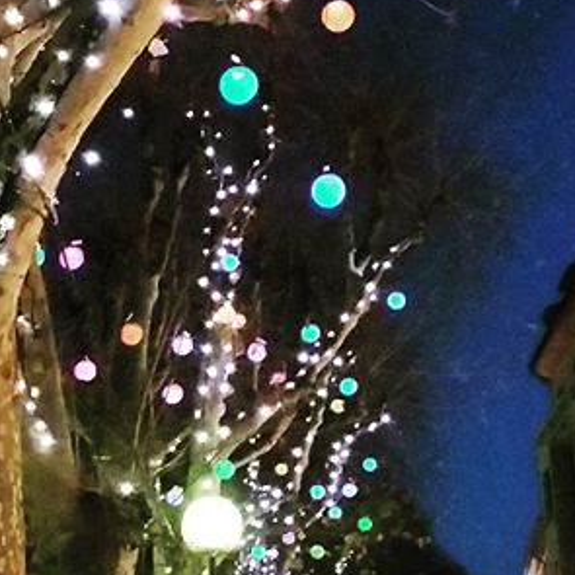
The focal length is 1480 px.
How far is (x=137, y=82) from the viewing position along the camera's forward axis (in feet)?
51.9

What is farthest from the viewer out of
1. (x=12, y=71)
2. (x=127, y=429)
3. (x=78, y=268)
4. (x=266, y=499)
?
(x=266, y=499)

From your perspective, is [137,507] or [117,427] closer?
[137,507]

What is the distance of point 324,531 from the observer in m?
33.3

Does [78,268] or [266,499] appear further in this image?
[266,499]

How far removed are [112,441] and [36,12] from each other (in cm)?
745

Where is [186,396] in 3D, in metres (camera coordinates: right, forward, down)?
(-1.55, 22.60, 1.66)

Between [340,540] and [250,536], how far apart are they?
9924 millimetres

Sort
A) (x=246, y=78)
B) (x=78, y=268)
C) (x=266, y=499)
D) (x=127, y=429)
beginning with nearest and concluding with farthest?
1. (x=246, y=78)
2. (x=127, y=429)
3. (x=78, y=268)
4. (x=266, y=499)

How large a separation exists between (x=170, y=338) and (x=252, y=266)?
2713 mm

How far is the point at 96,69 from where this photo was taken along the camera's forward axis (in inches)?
266

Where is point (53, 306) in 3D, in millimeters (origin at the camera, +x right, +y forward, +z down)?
(-2856, 17982, 239)

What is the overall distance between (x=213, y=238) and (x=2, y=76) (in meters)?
9.40

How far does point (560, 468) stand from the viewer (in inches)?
1792

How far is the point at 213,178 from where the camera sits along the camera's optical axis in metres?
16.7

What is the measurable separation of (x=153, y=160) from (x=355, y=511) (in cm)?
1730

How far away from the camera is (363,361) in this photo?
23706 mm

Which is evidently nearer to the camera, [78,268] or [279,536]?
[78,268]

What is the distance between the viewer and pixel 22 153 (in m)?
6.70

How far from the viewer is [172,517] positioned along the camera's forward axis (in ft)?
48.6

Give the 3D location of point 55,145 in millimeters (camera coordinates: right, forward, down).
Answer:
(-1076, 6819, -660)

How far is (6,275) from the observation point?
680 cm

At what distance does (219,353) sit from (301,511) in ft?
38.2
